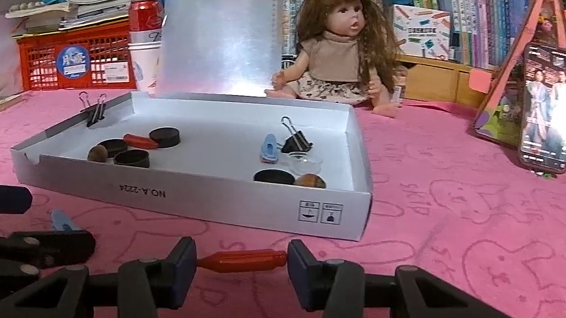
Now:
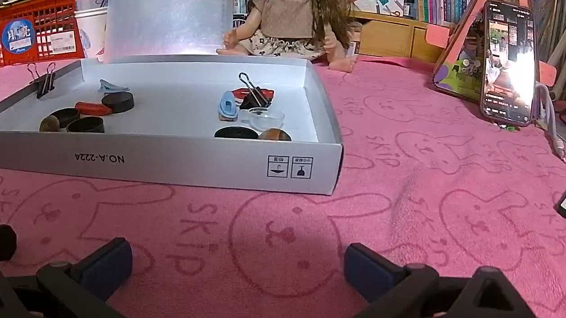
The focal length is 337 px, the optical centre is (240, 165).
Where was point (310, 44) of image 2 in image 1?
[356, 88]
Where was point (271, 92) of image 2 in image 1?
[310, 137]
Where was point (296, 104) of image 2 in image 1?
[336, 149]
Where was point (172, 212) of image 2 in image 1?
[204, 247]
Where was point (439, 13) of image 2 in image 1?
[483, 56]
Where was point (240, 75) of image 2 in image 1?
[283, 118]
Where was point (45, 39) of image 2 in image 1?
[99, 67]
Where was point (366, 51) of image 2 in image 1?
[411, 95]
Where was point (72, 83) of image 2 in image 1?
[122, 114]
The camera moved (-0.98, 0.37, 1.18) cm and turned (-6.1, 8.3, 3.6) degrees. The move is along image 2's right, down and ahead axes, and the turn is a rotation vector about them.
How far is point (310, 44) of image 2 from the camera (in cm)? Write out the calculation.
In image 1: (356, 88)
Lens distortion: too large to triangulate
Depth by eye ≈ 52.2 cm
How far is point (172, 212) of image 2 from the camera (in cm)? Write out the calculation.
In image 1: (204, 247)
Lens distortion: small
Corrected for the turn = (204, 247) rotated by (6.1, -8.3, -3.6) degrees = (159, 215)
Disparity in x = 159 − 172 = -13 px
Pixels from centre = 159 − 240 = -81 px
Depth = (focal length × move right − pixels from centre × move ahead) ÷ disparity = (337 × (-0.98) − (-81) × 1.18) ÷ (-13) = (-330.26 − (-95.58)) ÷ (-13) = -234.68 ÷ (-13) = 18.1 cm
